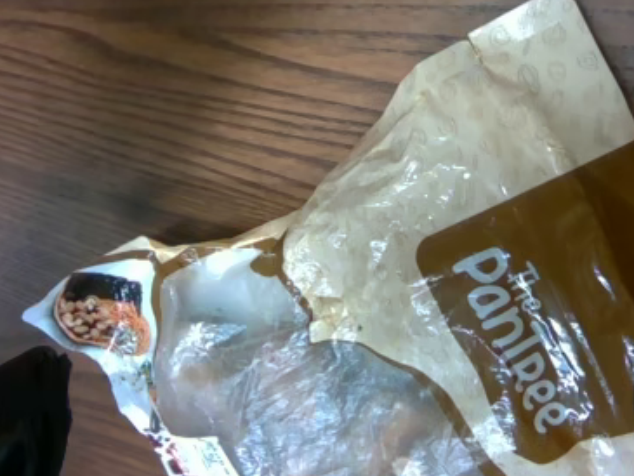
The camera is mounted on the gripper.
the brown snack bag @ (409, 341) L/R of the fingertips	Right
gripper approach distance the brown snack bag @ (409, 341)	0.052m
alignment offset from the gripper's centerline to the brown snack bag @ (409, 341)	Right 0.012m / down 0.037m
